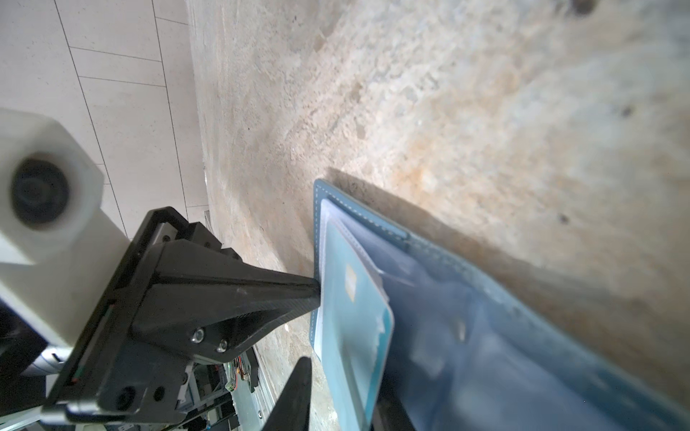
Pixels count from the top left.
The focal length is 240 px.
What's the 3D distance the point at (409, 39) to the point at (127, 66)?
roughly 22.1in

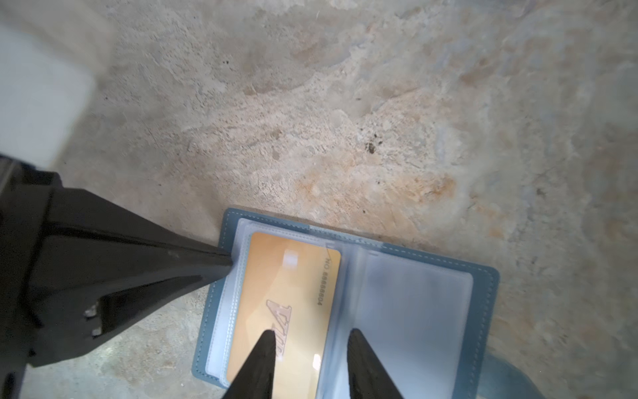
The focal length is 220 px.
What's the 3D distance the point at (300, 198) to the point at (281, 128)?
roughly 1.8in

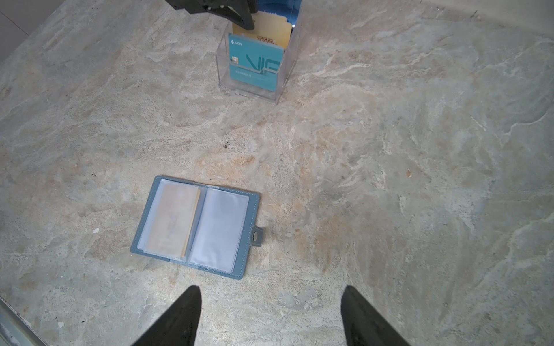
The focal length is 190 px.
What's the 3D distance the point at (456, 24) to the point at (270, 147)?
roughly 14.8in

